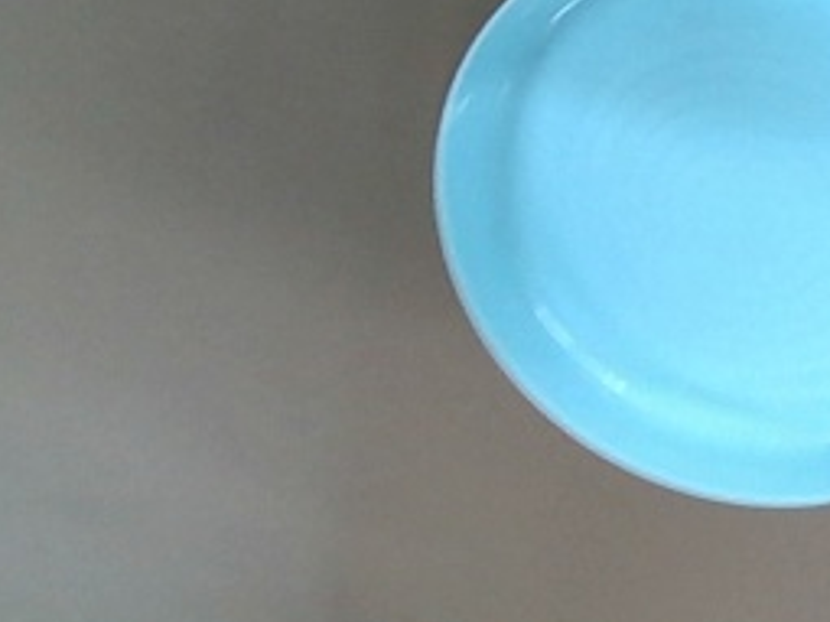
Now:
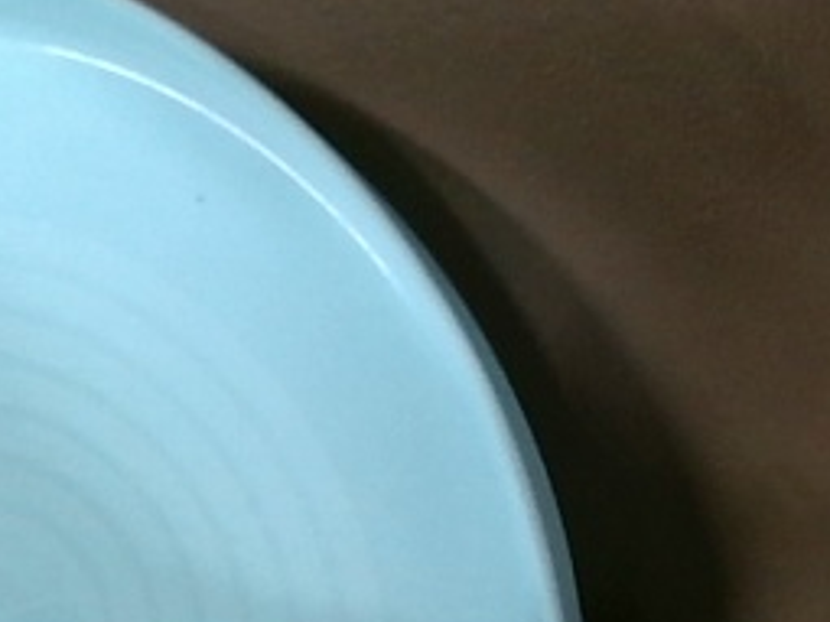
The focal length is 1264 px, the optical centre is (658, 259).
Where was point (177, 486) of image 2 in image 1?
[803, 173]
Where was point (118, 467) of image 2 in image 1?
[773, 173]
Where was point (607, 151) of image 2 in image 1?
out of view
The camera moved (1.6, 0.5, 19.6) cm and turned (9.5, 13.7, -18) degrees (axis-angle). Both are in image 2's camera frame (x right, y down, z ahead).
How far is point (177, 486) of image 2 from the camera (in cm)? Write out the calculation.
Match in image 1: (803, 173)
Lens distortion: small
Without the rotation = (803, 173) rotated by (-9.5, -13.7, 18) degrees = (490, 382)
Shift in x = 490 - 177 = 313 px
Pixels from centre = 490 - 658 = -168 px
Depth = (focal length * move right - pixels from centre * move ahead) / shift = (1264 * 1.6 - (-168) * 19.6) / 313 = (2022.4 - (-3292.8)) / 313 = 5315.2 / 313 = 17.0 cm
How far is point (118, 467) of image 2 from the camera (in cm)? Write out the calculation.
Match in image 1: (773, 173)
Lens distortion: small
Without the rotation = (773, 173) rotated by (-9.5, -13.7, 18) degrees = (461, 373)
Shift in x = 461 - 118 = 343 px
Pixels from centre = 461 - 658 = -197 px
Depth = (focal length * move right - pixels from centre * move ahead) / shift = (1264 * 1.6 - (-197) * 19.6) / 343 = (2022.4 - (-3861.2)) / 343 = 5883.6 / 343 = 17.2 cm
